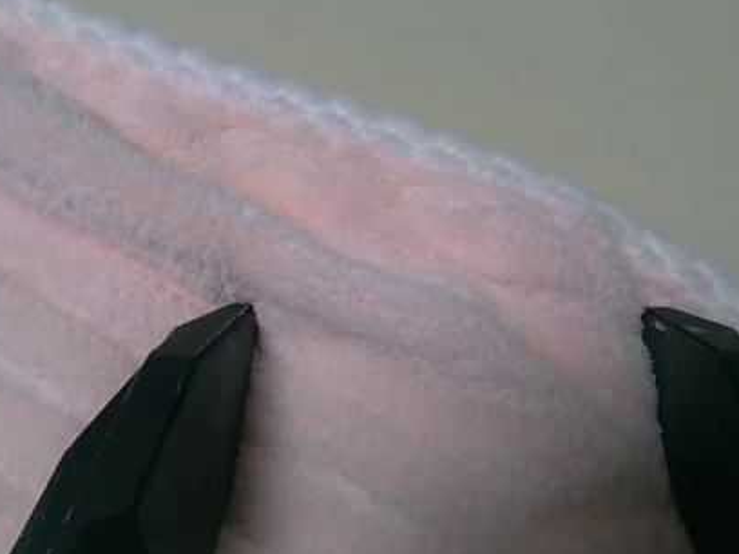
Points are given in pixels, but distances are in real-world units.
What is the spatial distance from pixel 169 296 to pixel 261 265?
0.64 inches

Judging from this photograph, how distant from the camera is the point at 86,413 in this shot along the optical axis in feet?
0.370

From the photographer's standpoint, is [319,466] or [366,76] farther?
[366,76]

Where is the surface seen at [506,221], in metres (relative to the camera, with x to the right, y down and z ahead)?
(0.024, -0.010, 0.126)

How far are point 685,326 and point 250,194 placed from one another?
0.077 m

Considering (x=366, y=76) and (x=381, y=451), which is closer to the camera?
(x=381, y=451)

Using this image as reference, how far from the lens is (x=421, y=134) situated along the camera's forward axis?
0.133 meters

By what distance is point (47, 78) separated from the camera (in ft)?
0.469

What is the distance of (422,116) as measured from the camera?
150 mm

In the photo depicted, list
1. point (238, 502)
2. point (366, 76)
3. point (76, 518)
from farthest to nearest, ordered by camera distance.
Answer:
point (366, 76) > point (238, 502) > point (76, 518)

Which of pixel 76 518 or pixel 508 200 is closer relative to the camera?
pixel 76 518

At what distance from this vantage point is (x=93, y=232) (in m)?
0.123

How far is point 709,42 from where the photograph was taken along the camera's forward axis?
0.161m

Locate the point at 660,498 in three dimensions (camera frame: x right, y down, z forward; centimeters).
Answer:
(4.5, 3.5, 11.1)

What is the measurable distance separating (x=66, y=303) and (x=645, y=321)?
0.318 feet

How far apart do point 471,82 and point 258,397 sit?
0.272 ft

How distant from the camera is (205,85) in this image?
137 millimetres

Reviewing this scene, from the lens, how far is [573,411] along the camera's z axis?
11.4 cm

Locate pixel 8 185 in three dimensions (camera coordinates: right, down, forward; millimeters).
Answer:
(-65, -17, 128)

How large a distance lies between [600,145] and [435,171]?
4.2cm

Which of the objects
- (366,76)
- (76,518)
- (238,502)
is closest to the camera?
(76,518)

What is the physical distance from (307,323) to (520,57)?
0.265 ft

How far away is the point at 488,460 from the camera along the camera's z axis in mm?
111
